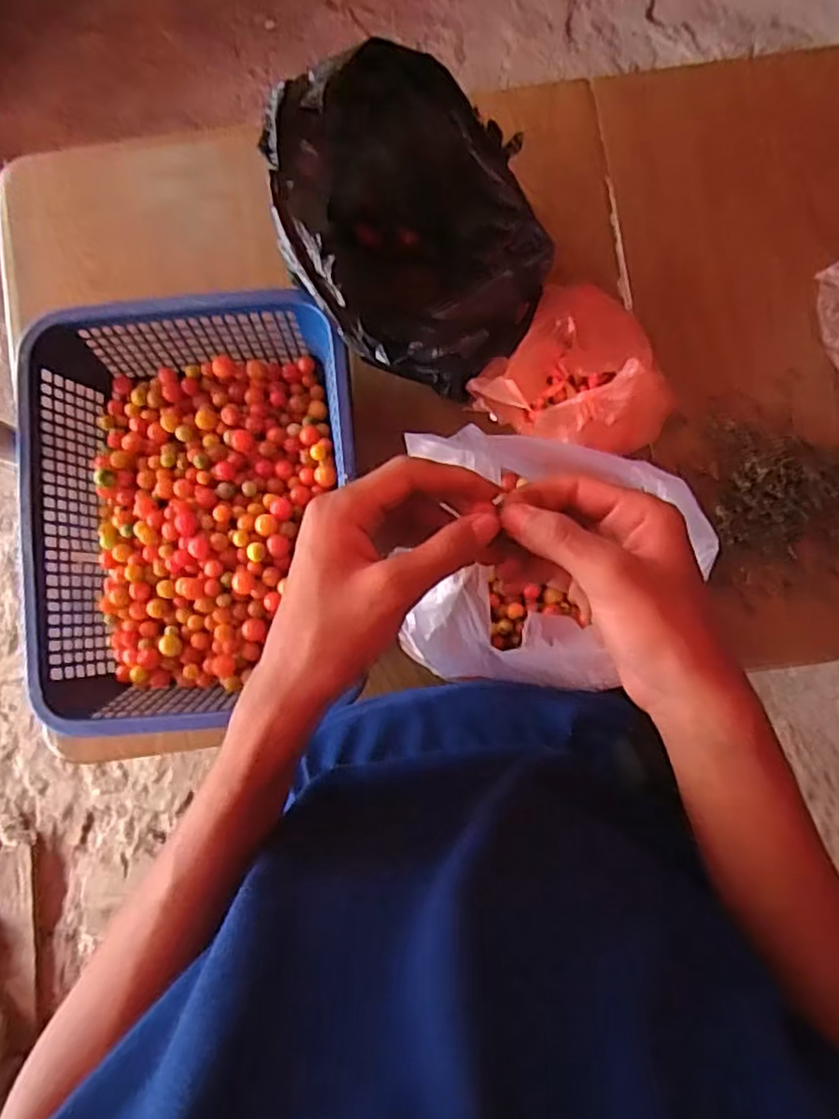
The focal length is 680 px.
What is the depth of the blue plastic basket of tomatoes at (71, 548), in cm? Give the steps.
Edges: (184, 297), (184, 731)
True span ≈ 38.2 cm
Span in pixels = 731 − 297 = 434 px
Distance from the camera = focal length × true span ÷ span in pixels = 680 × 38.2 ÷ 434 = 59.9 cm
